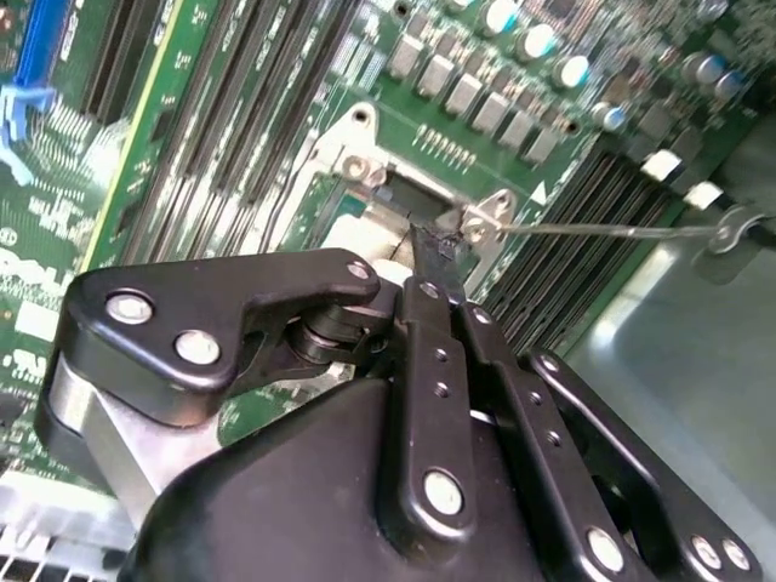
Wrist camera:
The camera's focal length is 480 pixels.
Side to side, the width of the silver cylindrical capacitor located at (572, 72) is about 1.0 centimetres.
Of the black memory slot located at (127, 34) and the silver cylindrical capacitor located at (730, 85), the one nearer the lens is the black memory slot.
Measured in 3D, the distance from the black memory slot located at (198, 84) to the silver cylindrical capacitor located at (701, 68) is 15.2 centimetres.
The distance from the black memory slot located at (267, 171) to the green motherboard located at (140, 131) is 4.2 centimetres.
